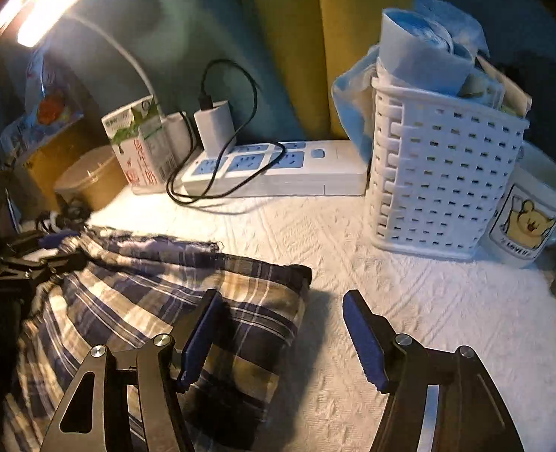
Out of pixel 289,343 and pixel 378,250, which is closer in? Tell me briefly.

Pixel 289,343, it seems.

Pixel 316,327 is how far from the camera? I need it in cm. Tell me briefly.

12.7 centimeters or so.

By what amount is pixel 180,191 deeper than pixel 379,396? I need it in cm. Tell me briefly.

Roughly 15.4 centimeters farther from the camera.

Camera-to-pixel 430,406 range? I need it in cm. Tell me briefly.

7.4 centimeters, roughly.

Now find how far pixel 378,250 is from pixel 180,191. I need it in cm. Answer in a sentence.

That's roughly 21.0 centimeters.

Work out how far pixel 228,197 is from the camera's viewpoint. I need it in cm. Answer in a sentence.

The camera is 22.4 centimeters from pixel 228,197.

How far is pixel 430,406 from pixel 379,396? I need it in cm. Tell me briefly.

Approximately 3.2 centimeters.

